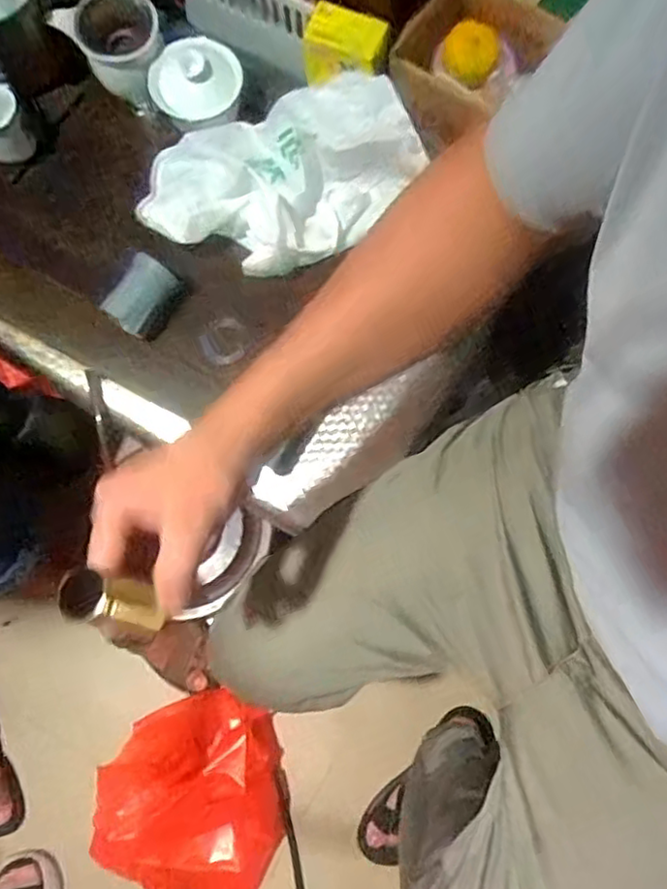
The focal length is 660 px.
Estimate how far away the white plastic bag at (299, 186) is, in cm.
60.8
